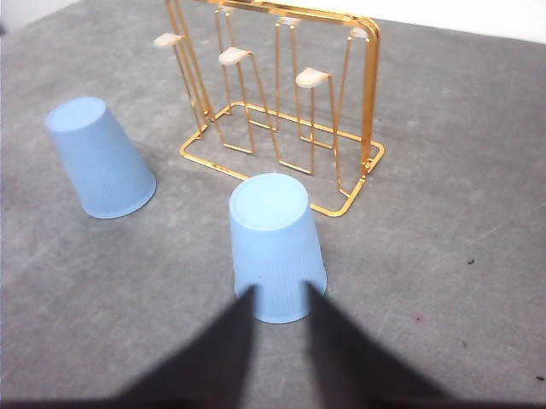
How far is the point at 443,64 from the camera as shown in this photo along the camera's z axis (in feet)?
1.861

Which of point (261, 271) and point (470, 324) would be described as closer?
point (261, 271)

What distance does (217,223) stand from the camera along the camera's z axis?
1.305 feet

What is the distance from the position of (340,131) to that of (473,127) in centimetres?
15.8

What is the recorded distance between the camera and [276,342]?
308 mm

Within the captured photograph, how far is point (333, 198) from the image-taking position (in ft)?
1.336

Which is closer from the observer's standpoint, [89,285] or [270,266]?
[270,266]

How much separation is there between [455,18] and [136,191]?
56.2cm

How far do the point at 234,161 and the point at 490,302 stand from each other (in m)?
0.299

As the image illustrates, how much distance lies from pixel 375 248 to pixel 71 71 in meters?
0.589

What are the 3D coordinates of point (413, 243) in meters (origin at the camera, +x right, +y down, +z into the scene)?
(0.124, 0.037, 0.361)

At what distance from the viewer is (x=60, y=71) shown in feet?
2.142

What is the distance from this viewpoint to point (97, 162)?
36.8 cm

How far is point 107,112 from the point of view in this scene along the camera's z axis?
366 mm

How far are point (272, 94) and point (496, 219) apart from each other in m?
0.333

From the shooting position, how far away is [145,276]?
361 mm

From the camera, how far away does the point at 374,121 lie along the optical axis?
49.1 cm

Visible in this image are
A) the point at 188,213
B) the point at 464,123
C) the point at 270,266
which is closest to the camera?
the point at 270,266

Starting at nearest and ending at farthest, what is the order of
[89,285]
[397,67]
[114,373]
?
1. [114,373]
2. [89,285]
3. [397,67]

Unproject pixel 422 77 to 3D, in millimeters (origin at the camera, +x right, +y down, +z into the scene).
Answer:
(202, -179, 549)

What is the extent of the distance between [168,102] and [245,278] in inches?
14.28

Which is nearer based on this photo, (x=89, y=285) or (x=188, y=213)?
(x=89, y=285)

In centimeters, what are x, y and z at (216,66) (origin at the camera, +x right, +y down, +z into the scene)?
(-10.3, -22.2, 62.5)
